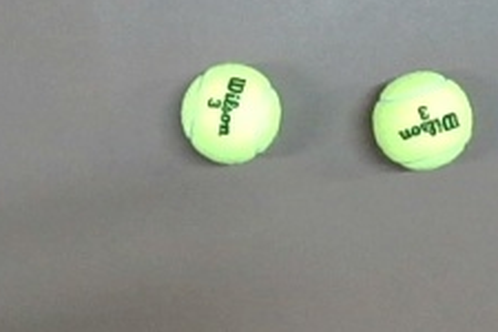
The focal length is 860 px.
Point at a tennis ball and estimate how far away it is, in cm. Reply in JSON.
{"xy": [231, 102], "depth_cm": 56.7}
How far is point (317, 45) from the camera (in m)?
0.62
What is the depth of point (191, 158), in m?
0.63
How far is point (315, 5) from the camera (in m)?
0.62
